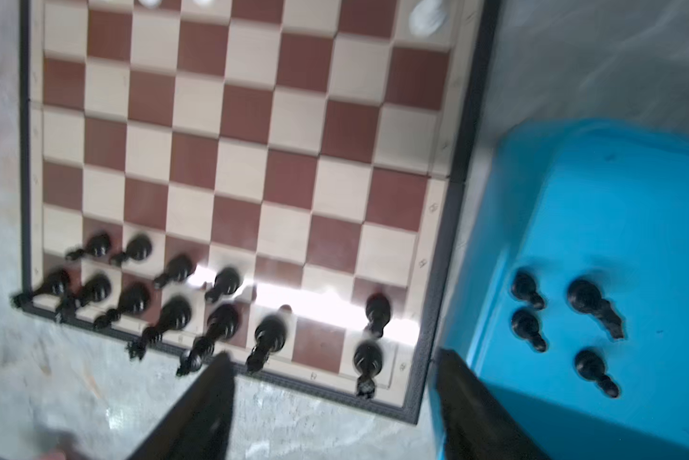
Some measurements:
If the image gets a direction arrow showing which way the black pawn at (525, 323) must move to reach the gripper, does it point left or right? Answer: Left
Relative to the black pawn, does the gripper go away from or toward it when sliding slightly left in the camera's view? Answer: Away from
